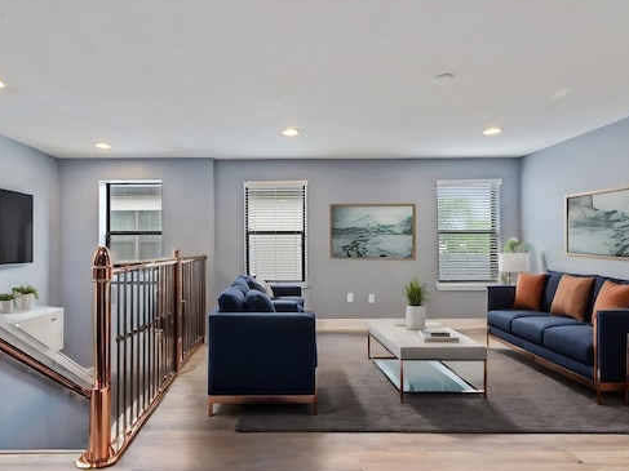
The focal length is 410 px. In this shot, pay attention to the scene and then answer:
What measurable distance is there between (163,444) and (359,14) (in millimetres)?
2721

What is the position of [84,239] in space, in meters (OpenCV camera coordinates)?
(-3.23, 0.05, 5.51)

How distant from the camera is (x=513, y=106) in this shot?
12.6 ft

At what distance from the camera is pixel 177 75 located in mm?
2889

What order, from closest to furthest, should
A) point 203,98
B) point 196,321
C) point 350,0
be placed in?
point 350,0
point 203,98
point 196,321

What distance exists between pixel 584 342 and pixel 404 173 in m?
3.27

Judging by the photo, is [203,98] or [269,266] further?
[269,266]

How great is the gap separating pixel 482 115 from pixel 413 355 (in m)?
2.35

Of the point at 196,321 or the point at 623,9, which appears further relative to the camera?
the point at 196,321

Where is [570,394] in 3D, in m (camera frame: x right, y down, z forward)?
(2.05, 1.29, 3.52)

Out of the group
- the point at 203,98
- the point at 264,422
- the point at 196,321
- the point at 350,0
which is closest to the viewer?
the point at 350,0

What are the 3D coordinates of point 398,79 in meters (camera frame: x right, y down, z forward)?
(0.60, -1.14, 3.11)

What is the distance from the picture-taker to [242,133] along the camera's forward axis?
14.6 ft

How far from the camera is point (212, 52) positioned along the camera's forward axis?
256 centimetres

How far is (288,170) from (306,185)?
0.33 m

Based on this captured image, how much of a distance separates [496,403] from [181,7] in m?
3.44

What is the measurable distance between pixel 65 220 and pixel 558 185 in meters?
6.48

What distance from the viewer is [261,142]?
4883mm

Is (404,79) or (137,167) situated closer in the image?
(404,79)

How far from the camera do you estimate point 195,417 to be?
2857 millimetres

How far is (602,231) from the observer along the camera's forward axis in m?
4.61

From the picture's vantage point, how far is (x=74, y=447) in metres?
3.47

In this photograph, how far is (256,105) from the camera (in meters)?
3.54
